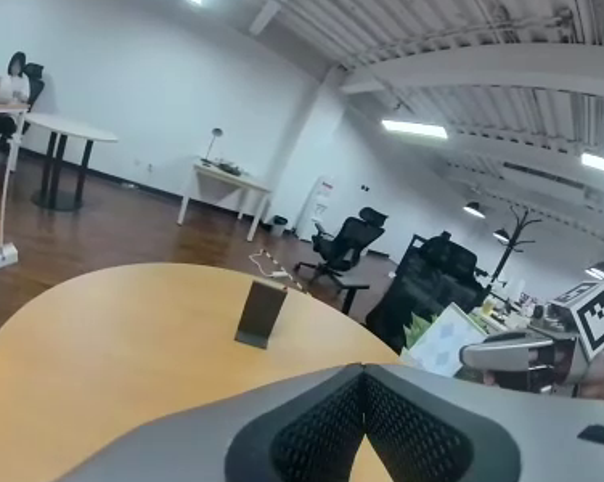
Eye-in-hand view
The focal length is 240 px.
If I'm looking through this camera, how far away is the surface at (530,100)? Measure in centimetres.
167.4
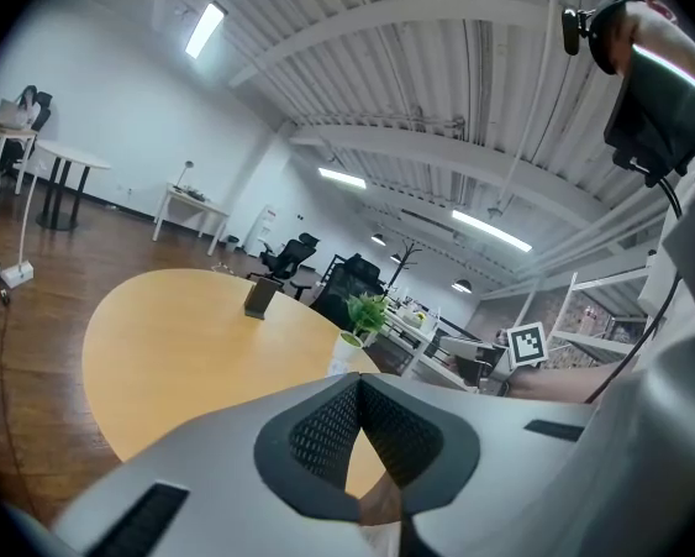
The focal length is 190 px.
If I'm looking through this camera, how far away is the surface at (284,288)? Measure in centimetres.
349.3
